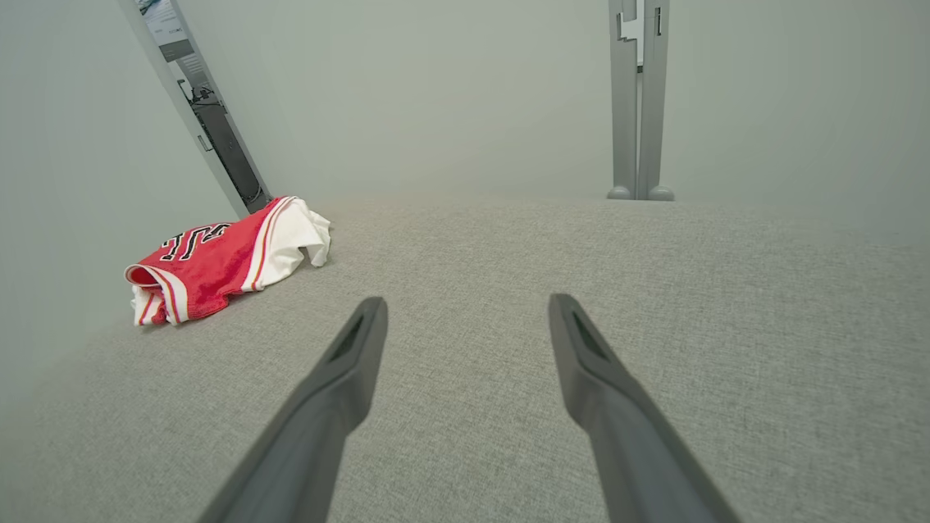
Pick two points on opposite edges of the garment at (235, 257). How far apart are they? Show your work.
Real size ≈ 22.0 cm
Edge pixels: (133, 297), (329, 222)
Size in the image = √((329 - 133)² + (297 - 222)²) = 210 px
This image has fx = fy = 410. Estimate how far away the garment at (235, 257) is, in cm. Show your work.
Depth = focal length × real size / size in the image = 410 × 22.0 / 210 = 43.0 cm
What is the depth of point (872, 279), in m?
0.234
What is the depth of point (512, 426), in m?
0.208
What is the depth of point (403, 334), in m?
0.286
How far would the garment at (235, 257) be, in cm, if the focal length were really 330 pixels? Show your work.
Depth = focal length × real size / size in the image = 330 × 22.0 / 210 = 34.6 cm
